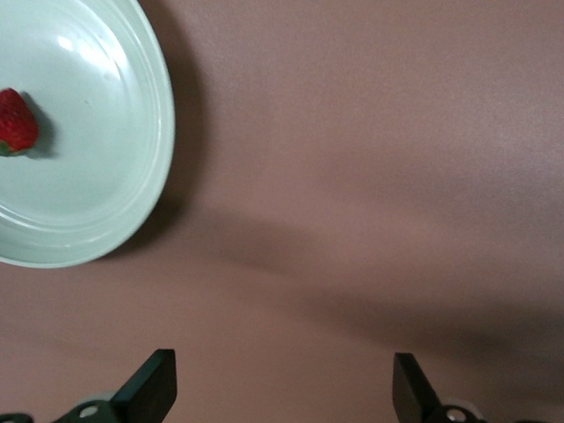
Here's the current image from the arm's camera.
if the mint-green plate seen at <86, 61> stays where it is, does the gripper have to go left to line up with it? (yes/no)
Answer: yes
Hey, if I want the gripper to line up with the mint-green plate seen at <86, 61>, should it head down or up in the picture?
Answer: up
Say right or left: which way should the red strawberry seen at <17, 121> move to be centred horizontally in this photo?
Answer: right
